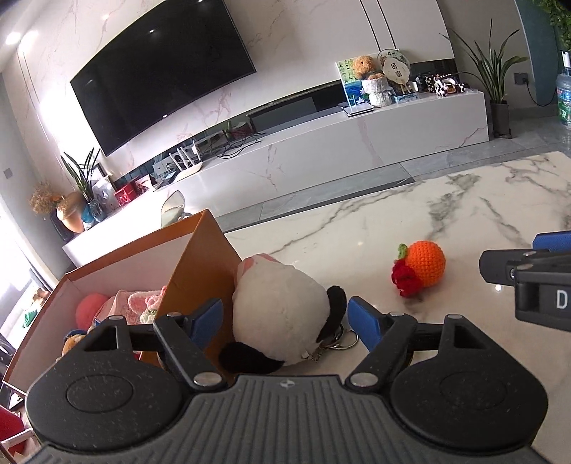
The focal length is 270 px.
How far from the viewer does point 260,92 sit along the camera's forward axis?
4.483 ft

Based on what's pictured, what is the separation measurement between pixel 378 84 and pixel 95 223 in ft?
7.159

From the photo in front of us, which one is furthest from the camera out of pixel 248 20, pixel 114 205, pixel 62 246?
pixel 62 246

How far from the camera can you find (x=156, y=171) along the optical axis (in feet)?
5.471

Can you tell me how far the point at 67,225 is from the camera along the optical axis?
169.9 centimetres

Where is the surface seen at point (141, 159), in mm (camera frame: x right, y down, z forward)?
(-1035, -570, 1633)

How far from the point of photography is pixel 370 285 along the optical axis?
0.824 feet

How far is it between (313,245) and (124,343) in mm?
281

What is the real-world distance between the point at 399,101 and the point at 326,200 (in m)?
0.675

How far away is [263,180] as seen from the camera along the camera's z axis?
1.419 meters

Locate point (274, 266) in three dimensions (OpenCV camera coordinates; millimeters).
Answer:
(-10, 23, 224)

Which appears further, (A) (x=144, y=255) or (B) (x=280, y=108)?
(B) (x=280, y=108)

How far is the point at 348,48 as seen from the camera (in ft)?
3.852

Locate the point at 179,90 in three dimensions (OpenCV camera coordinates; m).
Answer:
(-0.608, -0.842, 1.257)

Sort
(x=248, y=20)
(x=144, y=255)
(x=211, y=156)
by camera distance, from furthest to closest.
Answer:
(x=211, y=156)
(x=248, y=20)
(x=144, y=255)

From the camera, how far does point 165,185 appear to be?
154.4 centimetres

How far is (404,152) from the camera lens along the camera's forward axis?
49.70 inches

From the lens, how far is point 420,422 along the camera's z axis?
41mm

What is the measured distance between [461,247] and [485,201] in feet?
0.323

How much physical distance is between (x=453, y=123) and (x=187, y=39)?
150.5 centimetres

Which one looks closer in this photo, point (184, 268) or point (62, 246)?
point (184, 268)

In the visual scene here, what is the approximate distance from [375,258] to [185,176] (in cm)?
139.9
